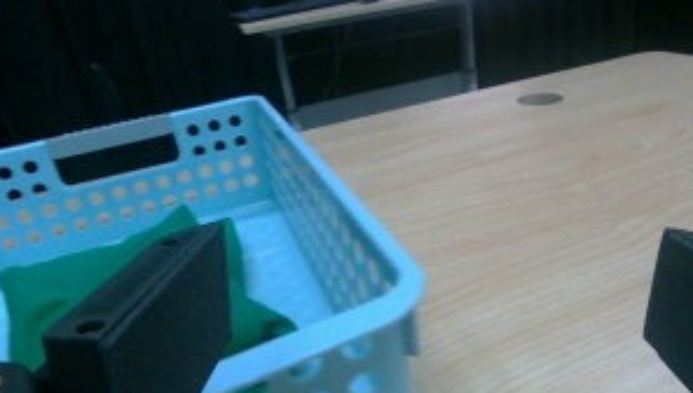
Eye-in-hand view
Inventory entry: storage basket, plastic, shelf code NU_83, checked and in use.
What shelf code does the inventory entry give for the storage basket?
The shelf code given is NU_83.
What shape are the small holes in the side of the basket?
The small holes are round.
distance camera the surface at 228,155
Estimated at 388mm.
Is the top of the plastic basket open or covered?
Open
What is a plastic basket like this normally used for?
Holding and storing items
